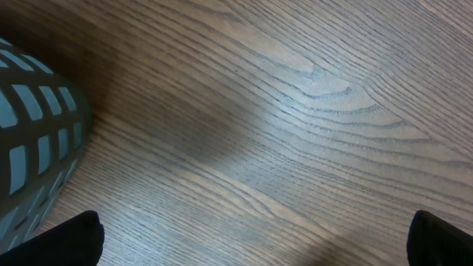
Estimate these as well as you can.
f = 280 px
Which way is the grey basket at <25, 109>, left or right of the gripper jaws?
left
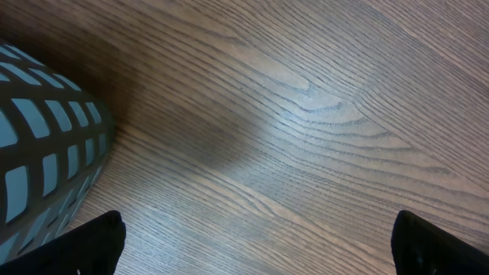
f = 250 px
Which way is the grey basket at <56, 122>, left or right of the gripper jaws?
left
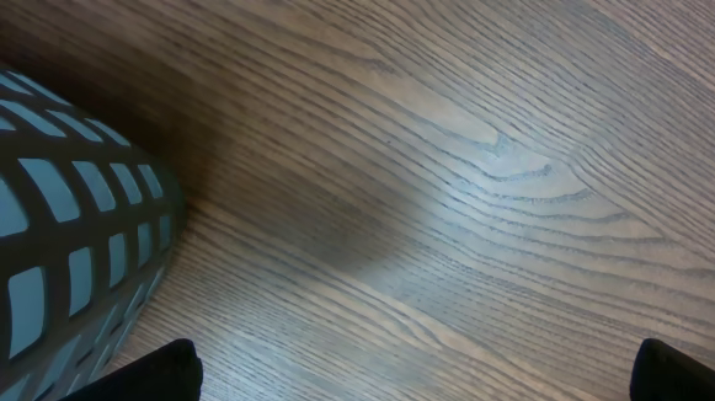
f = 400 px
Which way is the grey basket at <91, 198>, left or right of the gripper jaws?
left
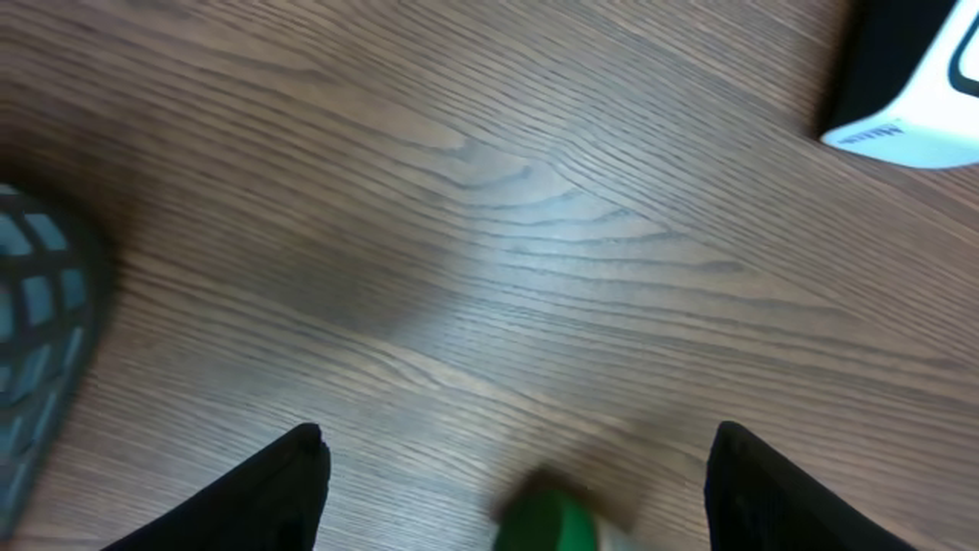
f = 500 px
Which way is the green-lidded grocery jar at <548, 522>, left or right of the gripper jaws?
right
